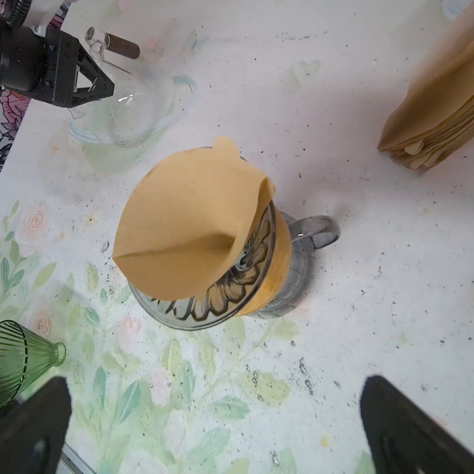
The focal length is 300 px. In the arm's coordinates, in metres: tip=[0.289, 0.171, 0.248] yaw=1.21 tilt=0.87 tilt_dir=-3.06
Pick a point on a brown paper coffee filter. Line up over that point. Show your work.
Brown paper coffee filter: at (198, 202)
Going straight down, the gripper lands at: (320, 341)
Error right in the image ≈ -0.053 m
Error up in the image ≈ 0.095 m
Image right, in the arm's axes = (cos(yaw), sin(yaw)) = (cos(1.21), sin(1.21)) = (0.353, 0.936)
Image up, in the arm's axes = (-sin(yaw), cos(yaw)) = (-0.936, 0.353)
Move = error right × image right + error up × image up = -0.053 × (0.353, 0.936) + 0.095 × (-0.936, 0.353) = (-0.108, -0.016) m
Goal = tip + move = (0.289, 0.171) + (-0.108, -0.016) = (0.181, 0.155) m
Length of the move = √((-0.108)² + (-0.016)²) = 0.109 m
Already lined up (within 0.02 m)? 0.109 ≥ 0.02, so no
